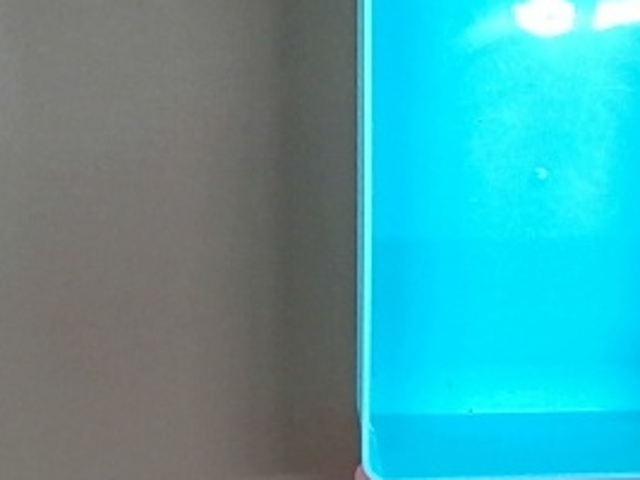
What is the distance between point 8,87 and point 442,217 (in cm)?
27.8

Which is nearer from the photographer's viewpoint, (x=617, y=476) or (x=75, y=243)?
(x=617, y=476)

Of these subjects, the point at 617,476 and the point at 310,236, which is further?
the point at 310,236

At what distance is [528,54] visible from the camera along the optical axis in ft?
1.913

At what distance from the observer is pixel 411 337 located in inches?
23.29

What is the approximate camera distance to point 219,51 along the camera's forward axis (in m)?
0.568

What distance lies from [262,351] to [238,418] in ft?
0.152

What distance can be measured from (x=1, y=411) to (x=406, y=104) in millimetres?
319

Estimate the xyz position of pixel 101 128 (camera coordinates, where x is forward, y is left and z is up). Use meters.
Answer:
(0.565, 0.134, 0.068)

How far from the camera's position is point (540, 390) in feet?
1.972

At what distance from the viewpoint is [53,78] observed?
56.1 centimetres

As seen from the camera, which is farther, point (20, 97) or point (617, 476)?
point (20, 97)

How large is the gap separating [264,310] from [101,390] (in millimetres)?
116

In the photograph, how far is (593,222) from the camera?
0.595 metres

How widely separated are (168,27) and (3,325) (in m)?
0.211

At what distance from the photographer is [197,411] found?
58.3cm

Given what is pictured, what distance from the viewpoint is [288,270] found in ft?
1.907

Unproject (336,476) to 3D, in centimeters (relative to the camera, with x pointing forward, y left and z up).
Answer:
(59.4, -1.0, -15.3)

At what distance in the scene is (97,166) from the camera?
22.31 inches

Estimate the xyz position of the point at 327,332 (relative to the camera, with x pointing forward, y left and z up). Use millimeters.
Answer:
(586, -4, -59)

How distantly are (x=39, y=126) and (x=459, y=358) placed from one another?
0.982 ft
